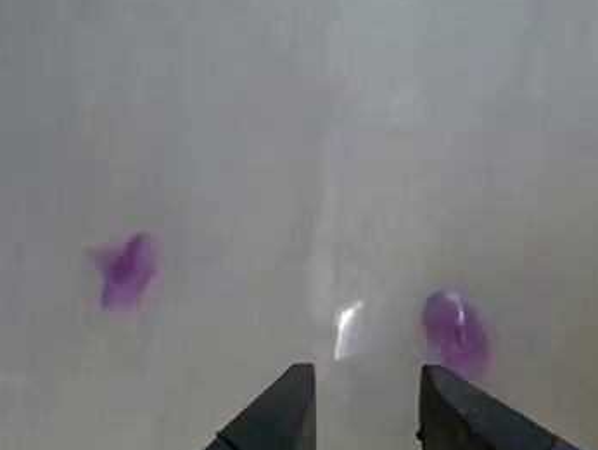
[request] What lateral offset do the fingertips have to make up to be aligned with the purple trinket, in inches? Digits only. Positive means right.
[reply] +1
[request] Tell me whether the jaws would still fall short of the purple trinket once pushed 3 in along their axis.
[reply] no
